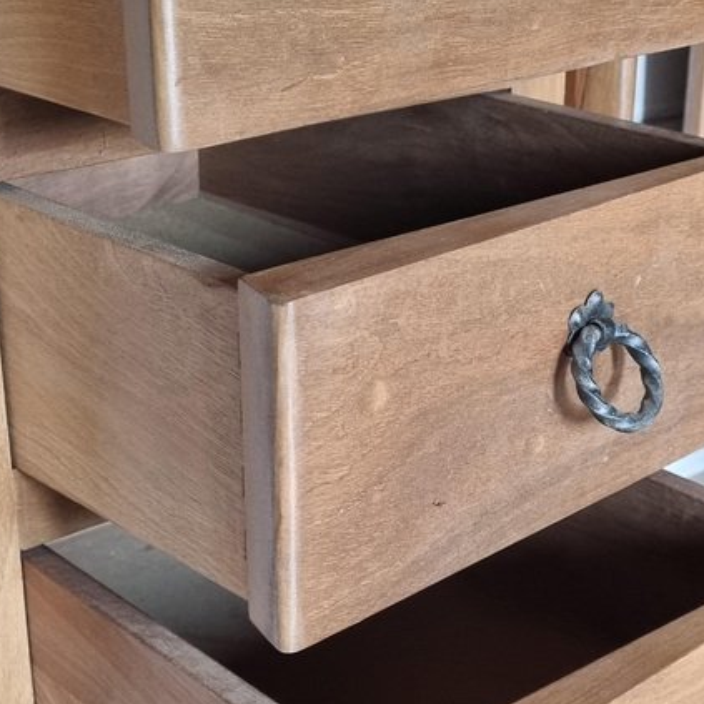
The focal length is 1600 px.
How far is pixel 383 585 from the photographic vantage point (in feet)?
1.82

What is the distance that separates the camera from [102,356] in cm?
58

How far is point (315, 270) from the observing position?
0.52 meters

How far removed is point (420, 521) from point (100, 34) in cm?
19

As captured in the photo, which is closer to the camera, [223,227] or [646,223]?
[646,223]

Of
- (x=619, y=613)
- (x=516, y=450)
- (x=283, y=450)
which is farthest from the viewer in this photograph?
(x=619, y=613)

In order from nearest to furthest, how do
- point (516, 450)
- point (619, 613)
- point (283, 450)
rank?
point (283, 450) → point (516, 450) → point (619, 613)

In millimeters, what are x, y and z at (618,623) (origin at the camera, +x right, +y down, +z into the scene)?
(141, 143, 832)

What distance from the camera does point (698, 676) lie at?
0.62 meters

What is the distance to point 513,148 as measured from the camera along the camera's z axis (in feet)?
2.53

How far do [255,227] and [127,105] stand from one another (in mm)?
330

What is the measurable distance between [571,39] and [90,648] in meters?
0.31

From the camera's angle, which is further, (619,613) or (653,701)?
(619,613)

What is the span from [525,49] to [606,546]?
0.99 feet

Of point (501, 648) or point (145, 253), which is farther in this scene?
point (501, 648)

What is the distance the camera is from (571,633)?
85cm

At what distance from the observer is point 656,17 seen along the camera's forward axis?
676mm

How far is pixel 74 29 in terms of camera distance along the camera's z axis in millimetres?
541

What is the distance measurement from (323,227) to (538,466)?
0.29 metres

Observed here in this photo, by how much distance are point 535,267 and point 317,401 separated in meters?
0.11

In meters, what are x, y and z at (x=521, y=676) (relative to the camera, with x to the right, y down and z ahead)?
(0.09, 0.17, 0.84)

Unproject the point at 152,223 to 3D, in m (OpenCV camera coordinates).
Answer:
(-0.10, -0.06, 0.84)

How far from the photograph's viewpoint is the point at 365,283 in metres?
0.51
